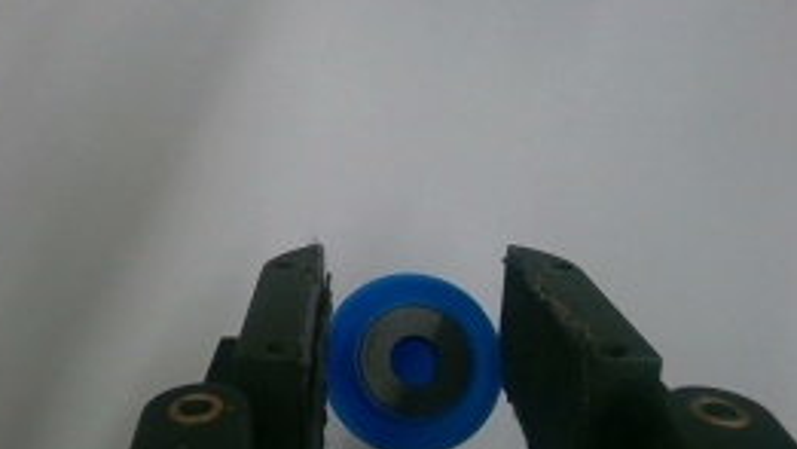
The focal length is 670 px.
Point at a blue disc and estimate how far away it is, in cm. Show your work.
Location: (413, 365)
Opposite edges: (328, 366), (499, 366)
Apparent size = 499 - 328 = 171 px
Actual size ≈ 2.3 cm
Depth = focal length * actual size / apparent size = 670 * 2.3 / 171 = 9.0 cm
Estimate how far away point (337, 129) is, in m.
0.17
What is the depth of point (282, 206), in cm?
16.0
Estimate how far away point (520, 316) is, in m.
0.09
